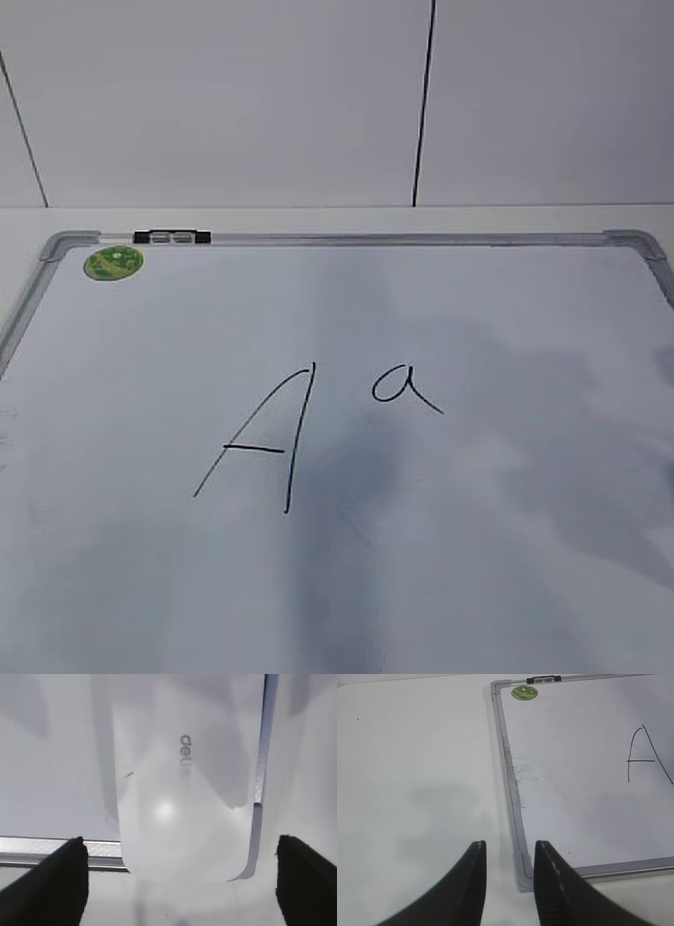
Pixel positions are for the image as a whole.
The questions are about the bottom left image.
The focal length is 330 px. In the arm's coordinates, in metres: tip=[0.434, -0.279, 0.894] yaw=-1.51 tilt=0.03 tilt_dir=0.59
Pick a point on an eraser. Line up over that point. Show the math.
Eraser: at (182, 794)
Going straight down, the gripper lands at: (180, 802)
Gap right in the image ≈ 0.001 m
Gap up in the image ≈ 0.004 m
Image right, in the arm's axes = (cos(yaw), sin(yaw)) = (cos(-1.51), sin(-1.51)) = (0.061, -0.998)
Image up, in the arm's axes = (-sin(yaw), cos(yaw)) = (0.998, 0.061)
Move = gap right × image right + gap up × image up = 0.001 × (0.061, -0.998) + 0.004 × (0.998, 0.061) = (0.004, -0.001) m
Goal = tip + move = (0.434, -0.279) + (0.004, -0.001) = (0.438, -0.280) m
Length of the move = √(0.004² + (-0.001)²) = 0.004 m
Lined up before moving (within 0.02 m)? 0.004 < 0.02, so yes
